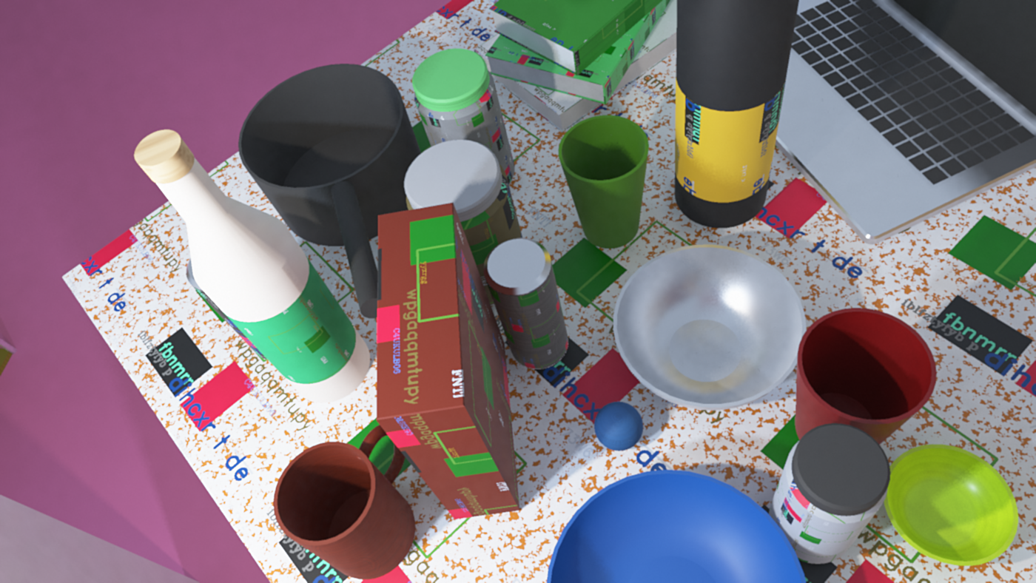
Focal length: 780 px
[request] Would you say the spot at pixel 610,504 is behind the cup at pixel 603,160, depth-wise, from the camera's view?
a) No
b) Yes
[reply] a
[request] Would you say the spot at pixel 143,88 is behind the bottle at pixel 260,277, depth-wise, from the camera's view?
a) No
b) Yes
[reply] b
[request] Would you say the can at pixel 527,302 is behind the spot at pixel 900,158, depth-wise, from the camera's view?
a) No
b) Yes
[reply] a
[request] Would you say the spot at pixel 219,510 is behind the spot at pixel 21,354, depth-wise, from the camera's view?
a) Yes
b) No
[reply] b
